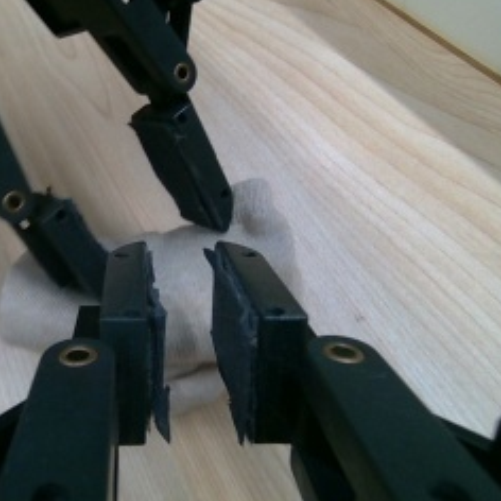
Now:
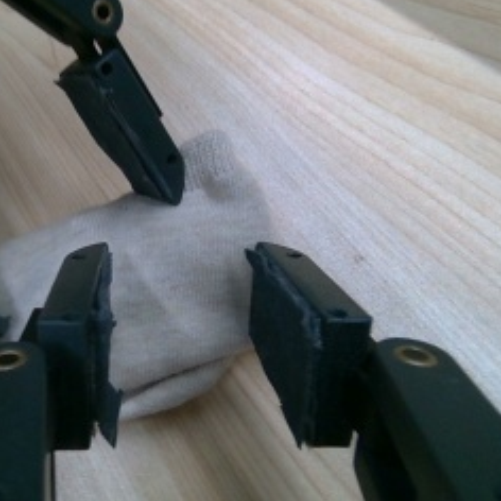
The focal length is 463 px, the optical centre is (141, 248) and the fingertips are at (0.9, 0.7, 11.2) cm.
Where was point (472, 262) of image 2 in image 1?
[453, 332]
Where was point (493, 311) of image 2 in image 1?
[467, 375]
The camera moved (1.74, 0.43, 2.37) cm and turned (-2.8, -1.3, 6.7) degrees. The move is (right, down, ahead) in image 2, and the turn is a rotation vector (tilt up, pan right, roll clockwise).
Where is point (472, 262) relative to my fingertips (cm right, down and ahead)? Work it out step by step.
Match in image 1: (453, 332)
Lens distortion: small, but the parallax is too slight for a reliable depth
Depth by eye ≈ 12.7 cm
Right of the camera = (x - centre x) * depth / focal length = (472 - 141) * 12.7 / 463 = 9.1 cm
Down from the camera = (y - centre y) * depth / focal length = (262 - 248) * 12.7 / 463 = 0.4 cm
Offset = (right, down, depth) - fingertips = (9.1, 0.4, 12.7) - (0.9, 0.7, 11.2) = (8.2, -0.3, 1.5) cm
Would the fingertips close on that exact spot? no
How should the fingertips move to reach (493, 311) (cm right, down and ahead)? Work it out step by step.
Match in image 1: (467, 375)
Lens distortion: small
With the camera's turn undone = (467, 375) rotated by (2.8, 1.3, -6.7) degrees = (491, 313)
Disparity in x = 491 - 493 = -2 px, too small to triangulate
Depth by eye ≈ 12.0 cm
Right of the camera = (x - centre x) * depth / focal length = (493 - 141) * 12.0 / 463 = 9.1 cm
Down from the camera = (y - centre y) * depth / focal length = (311 - 248) * 12.0 / 463 = 1.6 cm
Offset = (right, down, depth) - fingertips = (9.1, 1.6, 12.0) - (0.9, 0.7, 11.2) = (8.2, 0.9, 0.8) cm
Would the fingertips close on that exact spot? no
